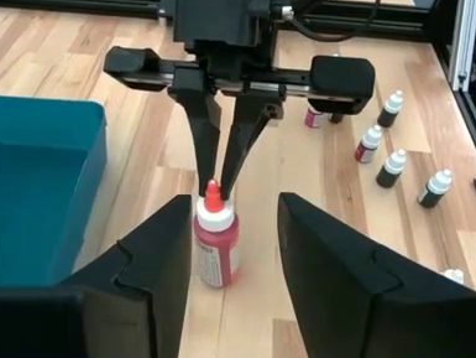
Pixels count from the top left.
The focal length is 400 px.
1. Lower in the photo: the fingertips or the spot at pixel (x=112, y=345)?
the spot at pixel (x=112, y=345)
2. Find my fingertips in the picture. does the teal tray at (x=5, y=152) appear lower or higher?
higher
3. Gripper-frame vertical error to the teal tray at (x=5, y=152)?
down: 110 millimeters
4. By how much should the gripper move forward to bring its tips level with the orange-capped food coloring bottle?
approximately 153 millimeters
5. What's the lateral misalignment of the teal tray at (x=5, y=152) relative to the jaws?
left: 234 millimeters
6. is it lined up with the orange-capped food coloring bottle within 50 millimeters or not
no
